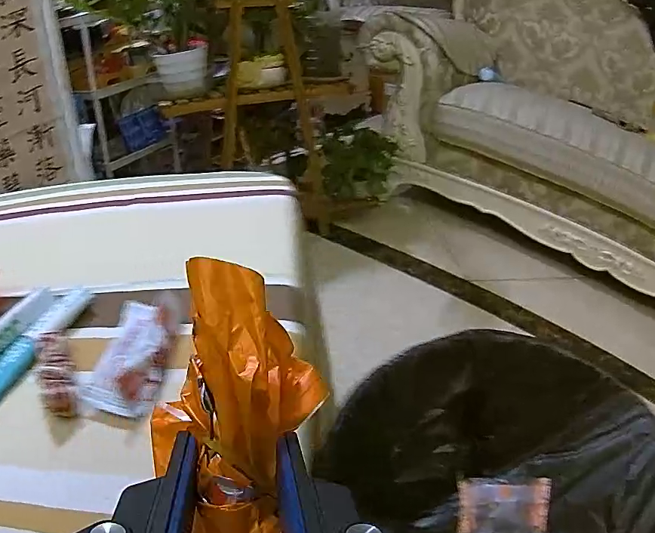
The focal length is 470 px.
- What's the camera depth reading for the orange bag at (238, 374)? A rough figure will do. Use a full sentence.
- The camera is separated from the orange bag at (238, 374) by 105 millimeters.
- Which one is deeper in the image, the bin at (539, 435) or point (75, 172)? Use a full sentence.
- Comparing how far point (75, 172) and the bin at (539, 435) are from the camera, the farther is point (75, 172).
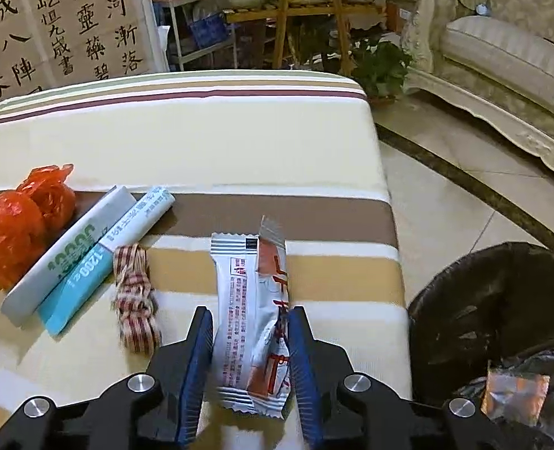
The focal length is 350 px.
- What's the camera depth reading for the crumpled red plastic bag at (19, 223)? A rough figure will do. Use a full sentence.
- The camera is separated from the crumpled red plastic bag at (19, 223) by 131 millimeters.
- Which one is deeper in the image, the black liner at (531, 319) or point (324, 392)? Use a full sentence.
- Comparing how far point (324, 392) and the black liner at (531, 319) are from the camera, the farther is the black liner at (531, 319).
